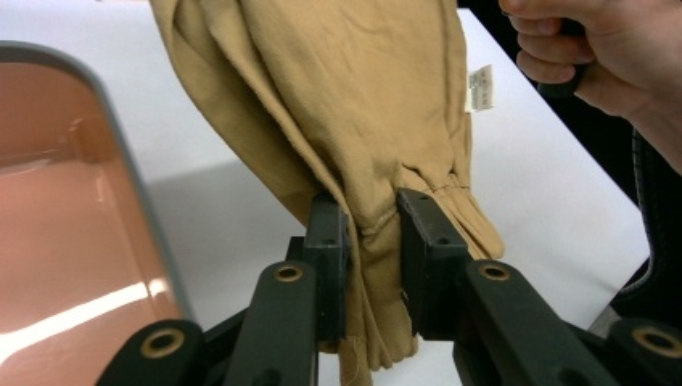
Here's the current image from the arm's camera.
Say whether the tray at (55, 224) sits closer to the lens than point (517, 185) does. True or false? true
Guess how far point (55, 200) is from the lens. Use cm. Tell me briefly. The z-distance from the camera to point (55, 200) is 23.1cm.
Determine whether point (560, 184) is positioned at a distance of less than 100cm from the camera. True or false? true
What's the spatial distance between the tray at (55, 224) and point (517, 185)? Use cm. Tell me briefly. The estimated distance from point (517, 185) to the tray at (55, 224) is 47.7cm.
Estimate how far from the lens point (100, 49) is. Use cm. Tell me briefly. The depth of point (100, 49) is 30.5cm.
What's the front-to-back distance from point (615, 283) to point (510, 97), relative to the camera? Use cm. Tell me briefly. The range offset of point (510, 97) beyond point (615, 283) is 12.7cm.
